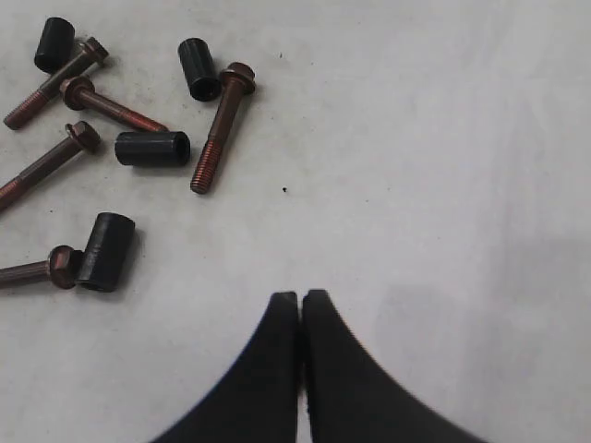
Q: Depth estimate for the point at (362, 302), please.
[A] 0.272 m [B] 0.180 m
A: B
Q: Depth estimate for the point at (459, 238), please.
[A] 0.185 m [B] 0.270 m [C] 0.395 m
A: A
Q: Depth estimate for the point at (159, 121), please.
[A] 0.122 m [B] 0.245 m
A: B
